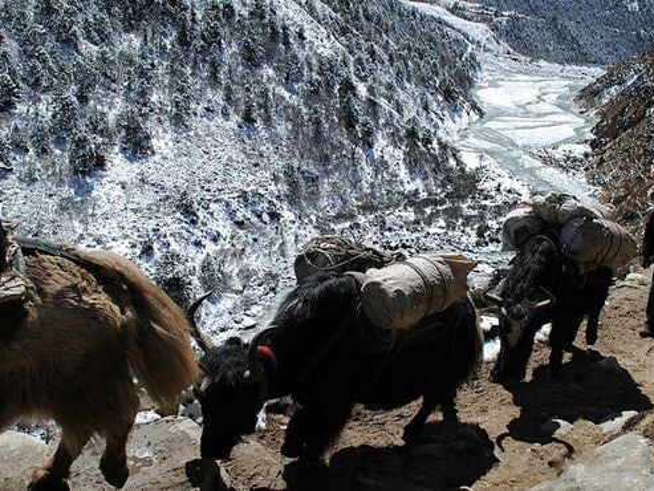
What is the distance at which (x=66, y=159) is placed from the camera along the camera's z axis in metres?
11.5

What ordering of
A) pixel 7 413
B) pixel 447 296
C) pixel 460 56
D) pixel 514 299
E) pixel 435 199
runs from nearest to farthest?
pixel 7 413, pixel 447 296, pixel 514 299, pixel 435 199, pixel 460 56

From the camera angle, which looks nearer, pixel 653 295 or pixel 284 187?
pixel 653 295

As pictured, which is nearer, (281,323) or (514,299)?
(281,323)

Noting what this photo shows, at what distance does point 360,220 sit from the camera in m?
13.2

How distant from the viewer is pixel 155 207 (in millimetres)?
11333

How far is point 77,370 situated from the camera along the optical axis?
8.81 feet

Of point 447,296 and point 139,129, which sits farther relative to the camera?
point 139,129

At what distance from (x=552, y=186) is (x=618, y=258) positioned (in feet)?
38.1

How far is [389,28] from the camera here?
1008 inches

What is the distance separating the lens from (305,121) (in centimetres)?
1573

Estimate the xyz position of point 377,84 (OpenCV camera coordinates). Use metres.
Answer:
(1.51, -4.80, 19.14)

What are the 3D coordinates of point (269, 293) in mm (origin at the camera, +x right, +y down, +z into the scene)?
(-892, 760, 10167)

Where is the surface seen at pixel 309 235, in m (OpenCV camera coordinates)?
(-0.32, -0.19, 12.31)

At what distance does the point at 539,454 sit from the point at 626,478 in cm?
133

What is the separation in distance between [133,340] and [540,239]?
3732 millimetres

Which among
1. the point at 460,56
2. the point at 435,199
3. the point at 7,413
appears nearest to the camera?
the point at 7,413

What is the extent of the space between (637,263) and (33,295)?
898 centimetres

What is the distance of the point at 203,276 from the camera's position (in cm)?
1008

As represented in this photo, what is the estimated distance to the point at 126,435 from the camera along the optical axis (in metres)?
3.03

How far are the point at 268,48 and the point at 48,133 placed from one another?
7.29 m

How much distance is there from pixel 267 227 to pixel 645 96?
16538 millimetres

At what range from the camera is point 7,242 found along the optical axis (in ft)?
8.30
